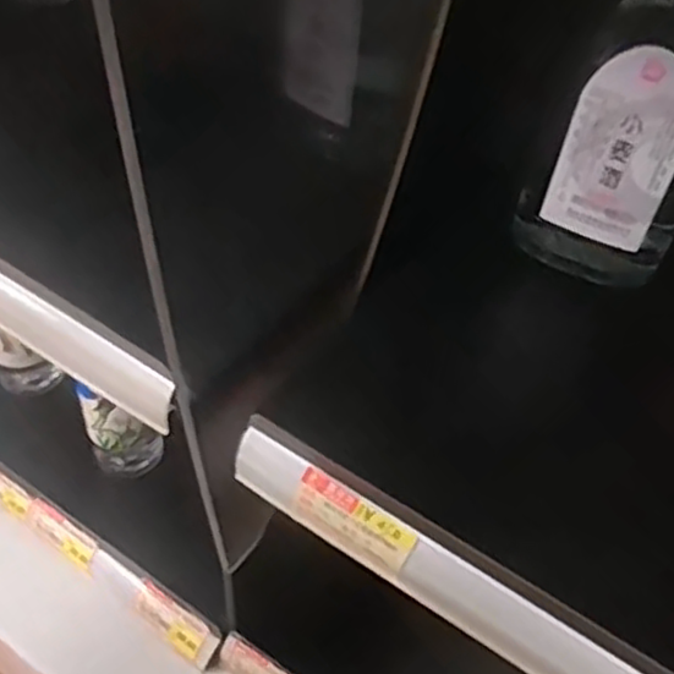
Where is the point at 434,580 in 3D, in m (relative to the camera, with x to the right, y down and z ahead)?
(0.047, 0.116, 0.388)

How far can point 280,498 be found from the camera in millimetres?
426

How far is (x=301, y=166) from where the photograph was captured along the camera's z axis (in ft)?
2.014

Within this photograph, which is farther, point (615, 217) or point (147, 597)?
point (147, 597)

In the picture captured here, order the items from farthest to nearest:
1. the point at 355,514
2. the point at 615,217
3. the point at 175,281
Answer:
the point at 175,281 > the point at 615,217 > the point at 355,514

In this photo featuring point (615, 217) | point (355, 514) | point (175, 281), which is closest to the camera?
point (355, 514)

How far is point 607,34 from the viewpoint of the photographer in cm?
44.1

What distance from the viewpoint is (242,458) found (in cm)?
42.5

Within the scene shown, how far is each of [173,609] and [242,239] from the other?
0.299 metres

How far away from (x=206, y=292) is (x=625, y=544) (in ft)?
1.671

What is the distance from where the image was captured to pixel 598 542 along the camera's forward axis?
852 mm

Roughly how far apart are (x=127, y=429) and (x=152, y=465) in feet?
0.238

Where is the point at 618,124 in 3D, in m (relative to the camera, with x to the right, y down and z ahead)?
(0.148, -0.111, 0.452)

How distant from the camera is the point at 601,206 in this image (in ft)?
1.585

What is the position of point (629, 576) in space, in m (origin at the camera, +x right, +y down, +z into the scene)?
(0.299, 0.246, 0.839)

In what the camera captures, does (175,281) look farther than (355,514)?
Yes

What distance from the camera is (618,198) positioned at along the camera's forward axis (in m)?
0.476

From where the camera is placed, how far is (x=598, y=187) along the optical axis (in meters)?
0.477

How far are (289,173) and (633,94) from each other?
0.261m

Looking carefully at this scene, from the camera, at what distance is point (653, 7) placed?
0.430 meters

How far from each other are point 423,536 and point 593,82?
0.818 ft

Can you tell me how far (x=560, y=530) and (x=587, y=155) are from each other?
0.505 m
